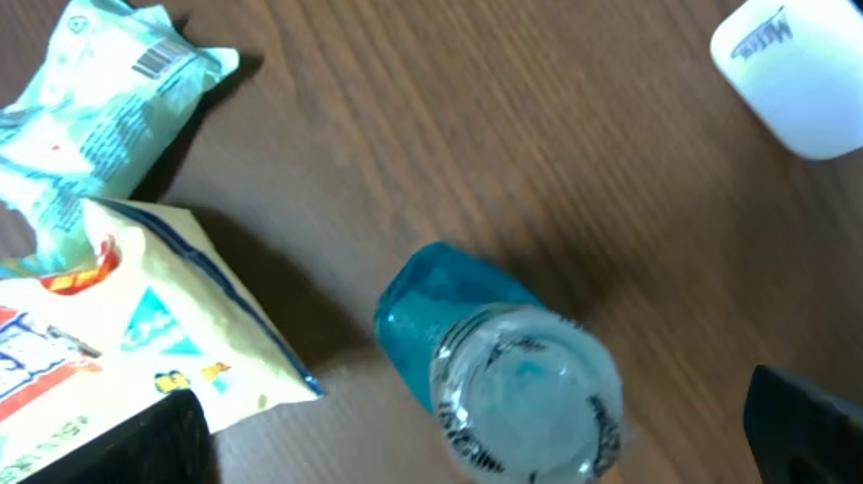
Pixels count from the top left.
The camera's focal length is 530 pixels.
In a top-bottom mirrored copy of this photo, which side shows the pale teal plastic packet @ (69, 145), left or right?
left
If pixel rows were numbered from the bottom of the photo upward, which of the pale teal plastic packet @ (69, 145) or the barcode @ (167, 52) would sit on a higher-numbered row?
the barcode
Which side should I shove the pale teal plastic packet @ (69, 145) from, right or left, so it slides out of the frame across the closer side edge?
right
